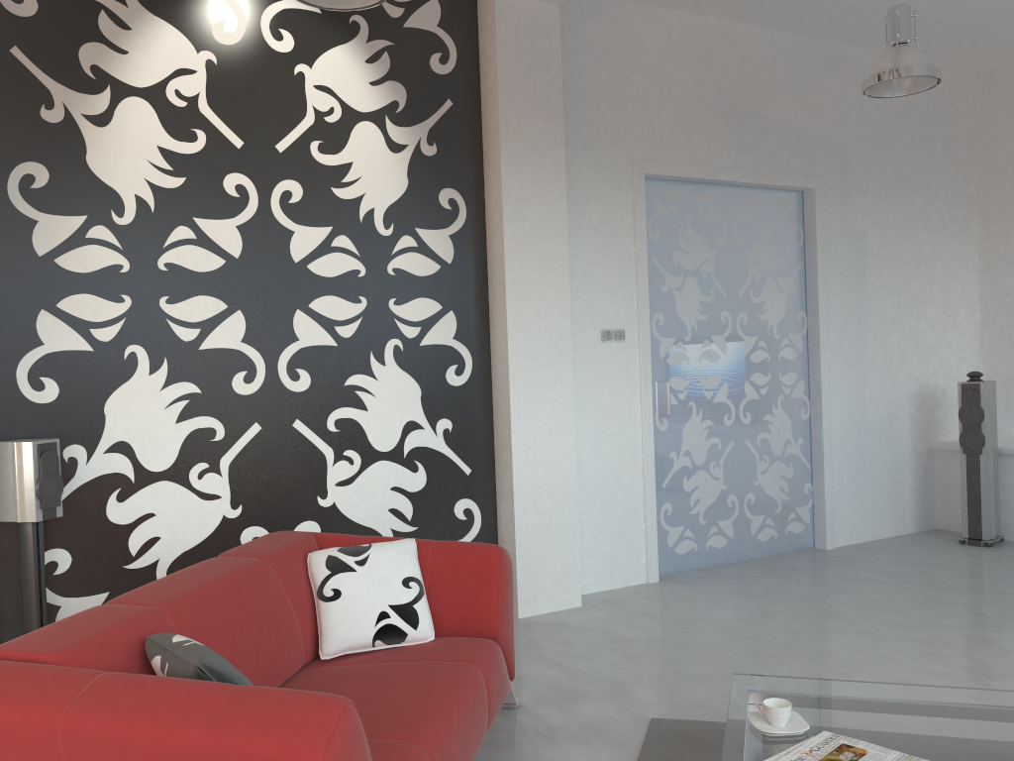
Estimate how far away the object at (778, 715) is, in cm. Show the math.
Opposite edges: (748, 711), (809, 727)
Physical size ~ 18.0 cm
Apparent size = sqrt((809 - 748)**2 + (727 - 711)**2) = 63 px
Focal length ~ 880 px
Distance from the camera = focal length * physical size / apparent size = 880 * 18.0 / 63 = 251.4 cm
